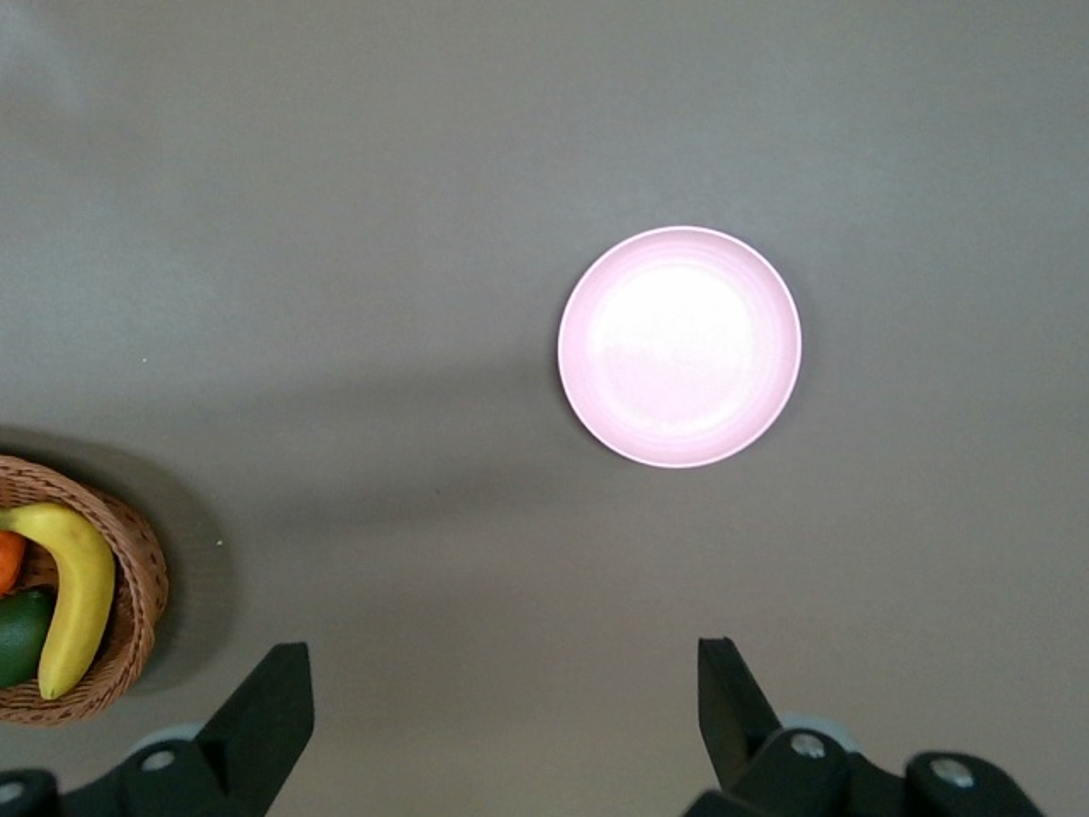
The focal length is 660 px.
Of the two sideways gaps around the banana, is the gap to the left border the larger one? -> No
If something struck the banana on its right as seen in the photo, would the banana move toward the middle or the edge of the frame? -> The edge
